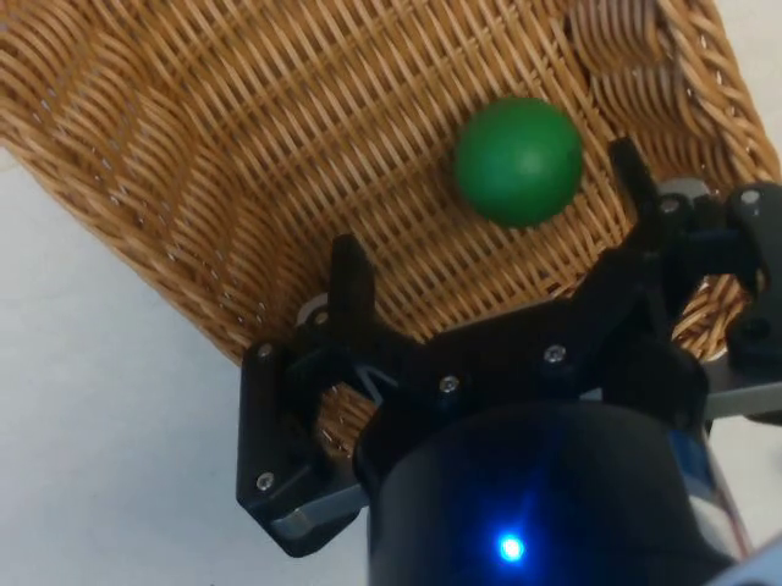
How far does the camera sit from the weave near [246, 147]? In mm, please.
Approx. 274 mm.
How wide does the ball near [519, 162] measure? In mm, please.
Approx. 44 mm.
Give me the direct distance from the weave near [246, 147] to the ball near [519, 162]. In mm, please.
Approx. 100 mm.
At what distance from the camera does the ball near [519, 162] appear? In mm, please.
Approx. 249 mm.
